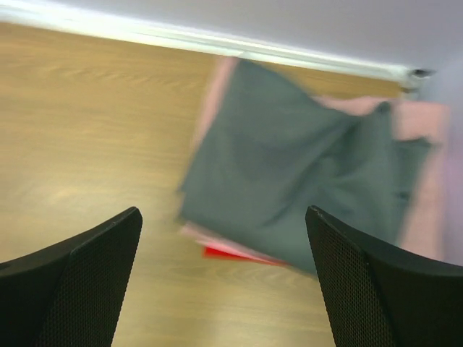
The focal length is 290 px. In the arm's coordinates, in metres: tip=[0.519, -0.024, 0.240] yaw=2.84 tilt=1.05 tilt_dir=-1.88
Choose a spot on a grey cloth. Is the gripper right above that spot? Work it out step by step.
Grey cloth: at (278, 153)
Going straight down, the gripper lands at: (225, 219)
Gap right in the picture ≈ 0.054 m
Gap up in the picture ≈ 0.066 m
Picture right, in the arm's axes = (cos(yaw), sin(yaw)) = (cos(2.84), sin(2.84)) = (-0.955, 0.297)
Picture up, in the arm's axes = (-sin(yaw), cos(yaw)) = (-0.297, -0.955)
Move = gap right * picture right + gap up * picture up = 0.054 * (-0.955, 0.297) + 0.066 * (-0.297, -0.955) = (-0.071, -0.047) m
Goal = tip + move = (0.519, -0.024) + (-0.071, -0.047) = (0.448, -0.071) m
Distance to move = sqrt((-0.071)^2 + (-0.047)^2) = 0.085 m
Lined up (within 0.02 m)? 0.085 >= 0.02, so no
